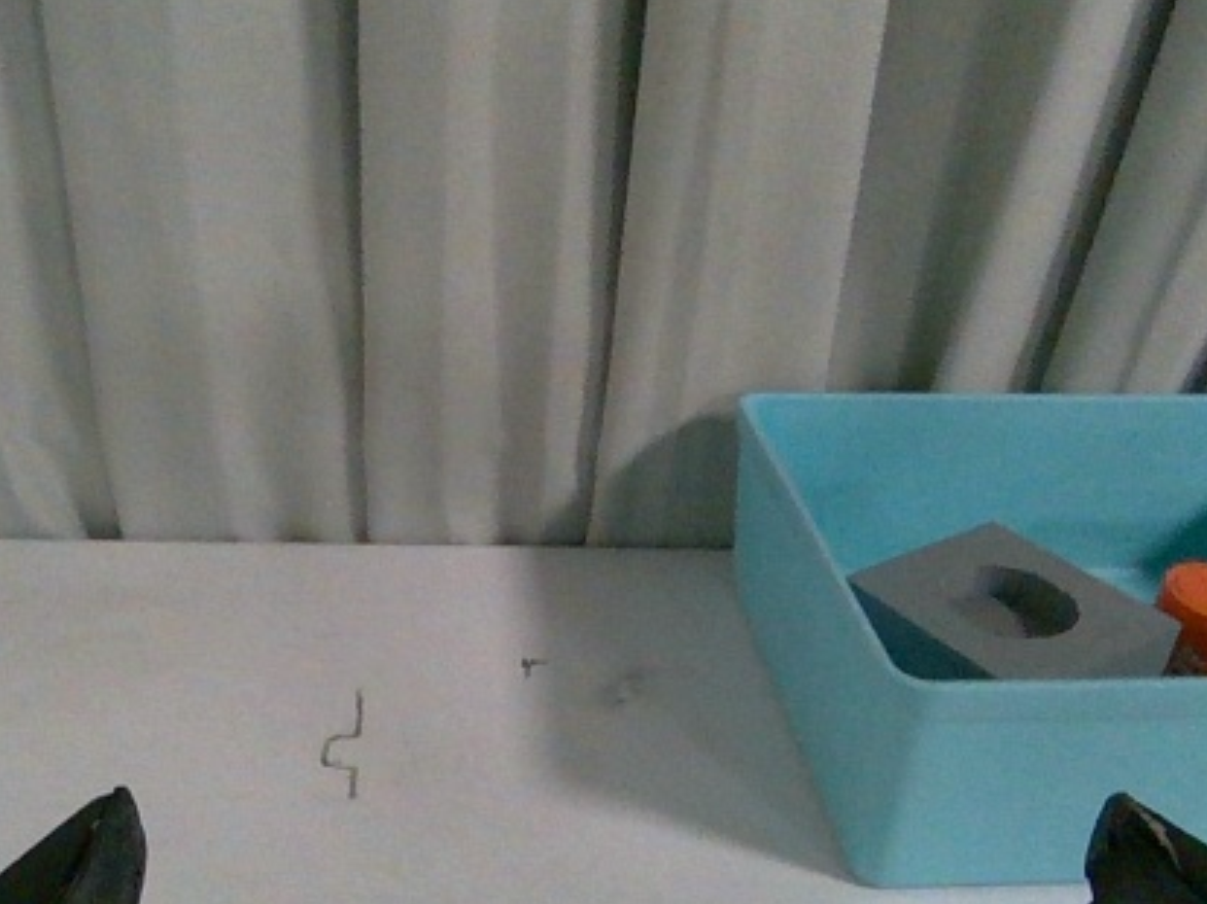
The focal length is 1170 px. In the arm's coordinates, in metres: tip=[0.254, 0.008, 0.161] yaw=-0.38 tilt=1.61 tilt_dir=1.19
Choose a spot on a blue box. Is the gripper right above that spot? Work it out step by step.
Blue box: pixel (948, 780)
Going straight down, the gripper lands: below the picture
Offset right in the picture: about 0.158 m
Offset up in the picture: about 0.236 m
Picture right, in the arm's axes = (cos(yaw), sin(yaw)) = (cos(-0.38), sin(-0.38)) = (0.929, -0.371)
Picture up, in the arm's axes = (-sin(yaw), cos(yaw)) = (0.371, 0.929)
Move = offset right * picture right + offset up * picture up = 0.158 * (0.929, -0.371) + 0.236 * (0.371, 0.929) = (0.234, 0.161) m
New position = tip + move = (0.254, 0.008) + (0.234, 0.161) = (0.488, 0.169) m
Distance to move = sqrt(0.234^2 + 0.161^2) = 0.284 m
Lined up (within 0.02 m)? 0.284 >= 0.02, so no
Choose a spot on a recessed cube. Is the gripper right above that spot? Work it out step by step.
Recessed cube: pixel (983, 602)
Going straight down, the gripper lands: below the picture
Offset right in the picture: about 0.203 m
Offset up in the picture: about 0.331 m
Picture right, in the arm's axes = (cos(yaw), sin(yaw)) = (cos(-0.38), sin(-0.38)) = (0.929, -0.371)
Picture up, in the arm's axes = (-sin(yaw), cos(yaw)) = (0.371, 0.929)
Move = offset right * picture right + offset up * picture up = 0.203 * (0.929, -0.371) + 0.331 * (0.371, 0.929) = (0.311, 0.232) m
New position = tip + move = (0.254, 0.008) + (0.311, 0.232) = (0.565, 0.240) m
Distance to move = sqrt(0.311^2 + 0.232^2) = 0.388 m
Lined up (within 0.02 m)? 0.388 >= 0.02, so no
